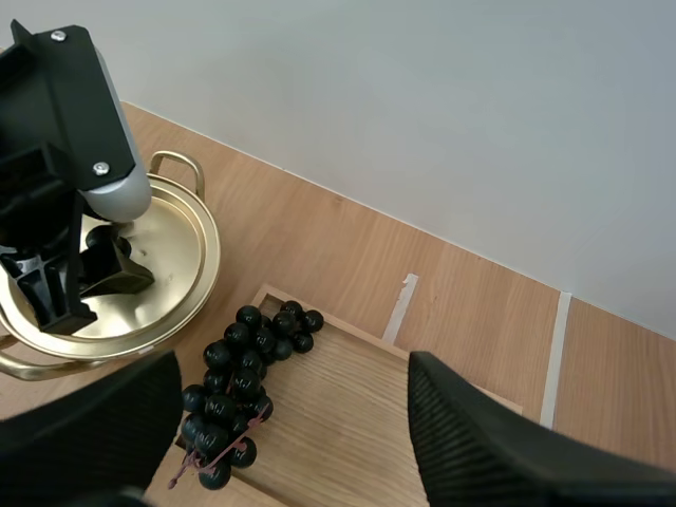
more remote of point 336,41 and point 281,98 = point 281,98
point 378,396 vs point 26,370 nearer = point 26,370
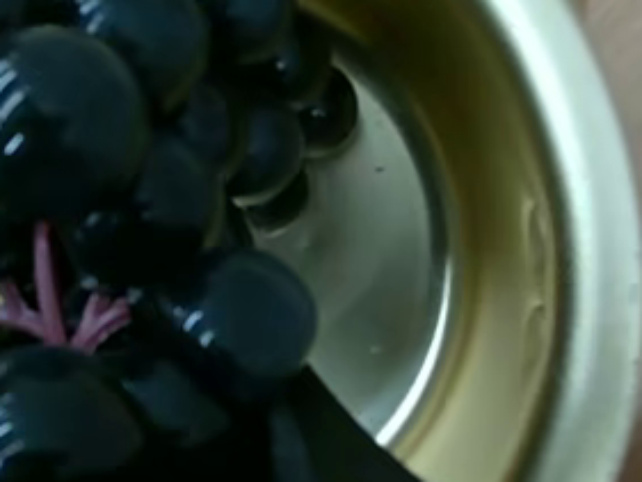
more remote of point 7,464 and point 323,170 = point 323,170
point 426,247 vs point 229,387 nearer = point 229,387
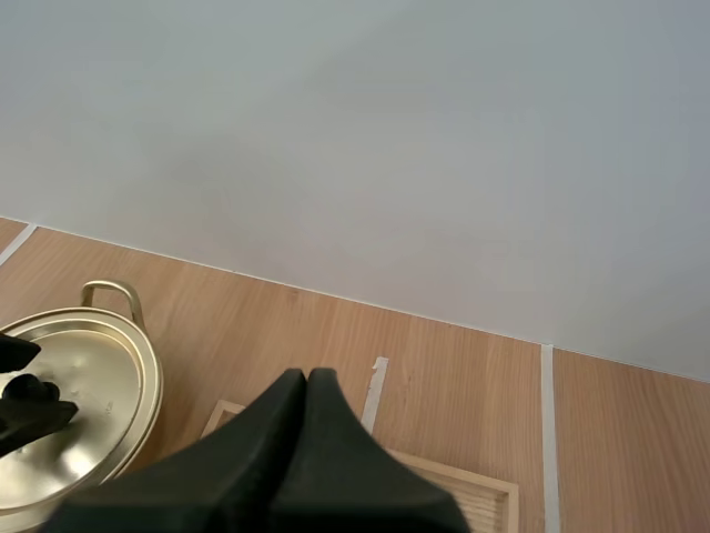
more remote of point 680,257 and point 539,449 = point 539,449
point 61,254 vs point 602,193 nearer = point 602,193
